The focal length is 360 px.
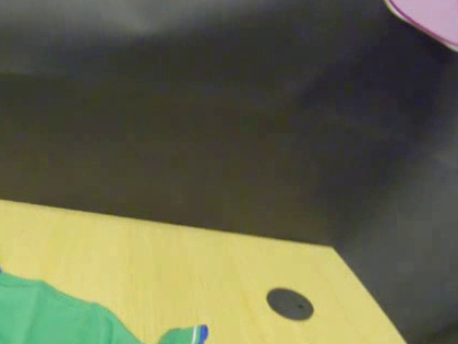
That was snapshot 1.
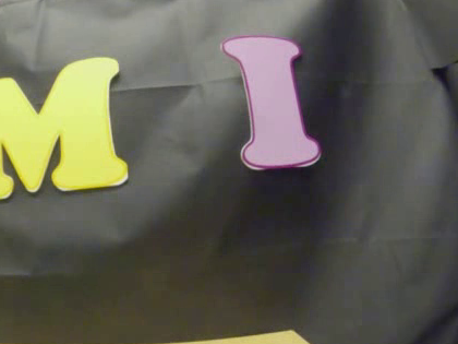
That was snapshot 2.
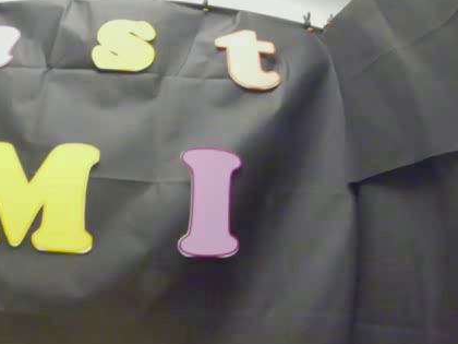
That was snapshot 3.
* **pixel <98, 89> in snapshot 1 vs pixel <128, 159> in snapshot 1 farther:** Pixel <128, 159> in snapshot 1.
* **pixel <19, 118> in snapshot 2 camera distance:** 626 mm.
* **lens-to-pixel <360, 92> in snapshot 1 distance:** 367 mm.
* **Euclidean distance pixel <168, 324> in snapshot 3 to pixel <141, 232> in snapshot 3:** 267 mm.
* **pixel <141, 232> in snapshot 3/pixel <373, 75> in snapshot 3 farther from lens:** Pixel <373, 75> in snapshot 3.
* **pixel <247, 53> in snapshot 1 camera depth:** 333 mm.
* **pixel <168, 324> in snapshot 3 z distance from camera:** 758 mm.
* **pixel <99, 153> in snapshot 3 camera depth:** 857 mm.
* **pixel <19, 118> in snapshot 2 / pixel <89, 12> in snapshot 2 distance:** 352 mm.
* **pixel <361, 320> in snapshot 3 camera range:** 777 mm.
